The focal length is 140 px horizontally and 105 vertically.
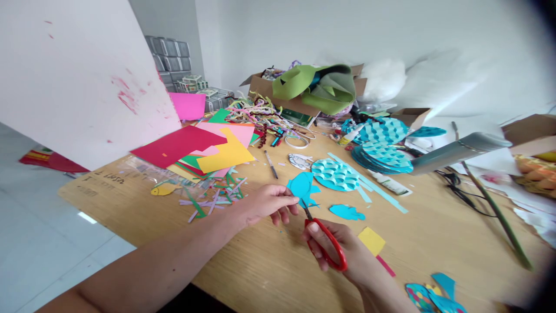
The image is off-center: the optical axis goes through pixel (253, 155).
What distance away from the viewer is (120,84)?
27.1cm

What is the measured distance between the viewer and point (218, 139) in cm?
44.1

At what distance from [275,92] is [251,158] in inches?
11.48

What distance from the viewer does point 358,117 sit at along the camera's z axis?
0.723 m

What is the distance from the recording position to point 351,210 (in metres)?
0.328

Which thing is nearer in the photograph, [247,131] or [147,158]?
[147,158]

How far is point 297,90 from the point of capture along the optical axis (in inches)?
14.36

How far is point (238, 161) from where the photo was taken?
37.8cm

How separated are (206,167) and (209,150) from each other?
0.073 meters

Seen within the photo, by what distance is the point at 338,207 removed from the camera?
1.081 ft

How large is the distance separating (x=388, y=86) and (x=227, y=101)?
0.752 m

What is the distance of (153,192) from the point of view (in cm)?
29.8

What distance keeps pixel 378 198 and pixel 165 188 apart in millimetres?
547

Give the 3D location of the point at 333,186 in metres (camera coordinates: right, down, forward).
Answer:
(0.217, 0.110, 0.368)

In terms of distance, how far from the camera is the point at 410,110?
2.107 feet

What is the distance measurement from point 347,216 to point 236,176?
289mm

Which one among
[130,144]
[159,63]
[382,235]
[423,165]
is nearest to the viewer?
[382,235]

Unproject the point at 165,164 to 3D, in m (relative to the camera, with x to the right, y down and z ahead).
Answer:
(-0.228, 0.030, 0.350)

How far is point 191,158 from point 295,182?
0.905ft

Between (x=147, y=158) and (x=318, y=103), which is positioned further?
(x=318, y=103)

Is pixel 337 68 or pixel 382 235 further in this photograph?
pixel 337 68

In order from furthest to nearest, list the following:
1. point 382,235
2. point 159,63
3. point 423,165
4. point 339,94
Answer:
point 159,63, point 423,165, point 339,94, point 382,235

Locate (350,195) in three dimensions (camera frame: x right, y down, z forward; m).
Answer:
(0.257, 0.141, 0.361)
